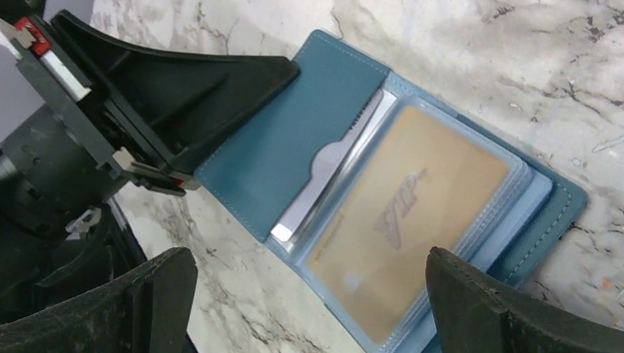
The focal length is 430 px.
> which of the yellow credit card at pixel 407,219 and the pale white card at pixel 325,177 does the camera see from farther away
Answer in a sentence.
The pale white card, it's more distant.
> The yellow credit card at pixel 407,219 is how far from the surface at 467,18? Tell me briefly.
Roughly 3.3 inches.
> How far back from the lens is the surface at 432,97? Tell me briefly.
Estimated at 7.3 inches.
